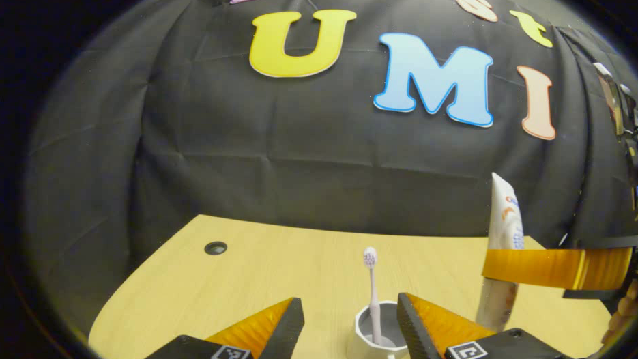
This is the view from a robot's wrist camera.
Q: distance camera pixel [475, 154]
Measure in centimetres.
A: 54.4
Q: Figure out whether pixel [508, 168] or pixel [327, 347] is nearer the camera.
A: pixel [327, 347]
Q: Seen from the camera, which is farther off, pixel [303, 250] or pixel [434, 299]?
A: pixel [303, 250]
